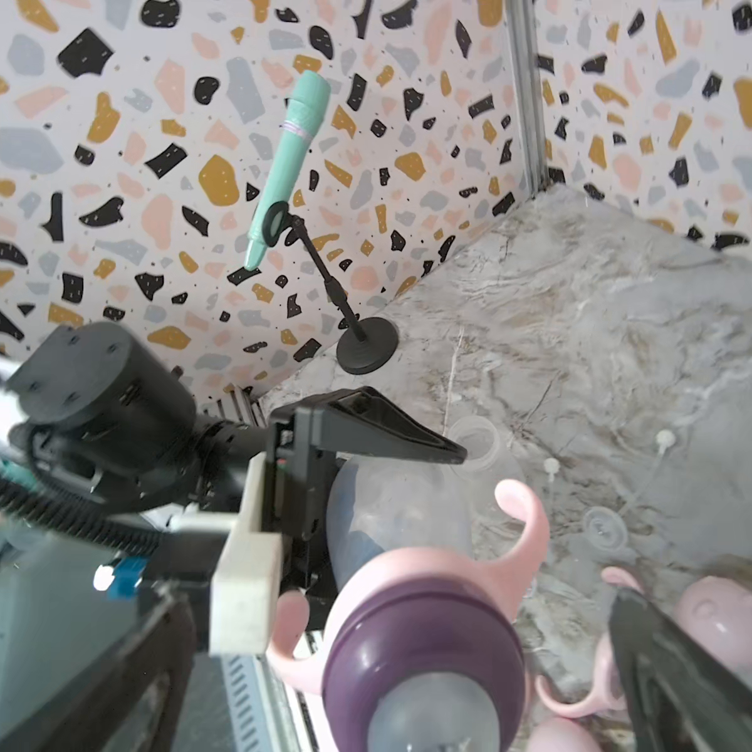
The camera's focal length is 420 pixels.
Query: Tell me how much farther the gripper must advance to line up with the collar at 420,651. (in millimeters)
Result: 10 mm.
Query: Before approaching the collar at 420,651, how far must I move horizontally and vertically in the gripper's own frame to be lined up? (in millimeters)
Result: Right by 4 mm and down by 29 mm.
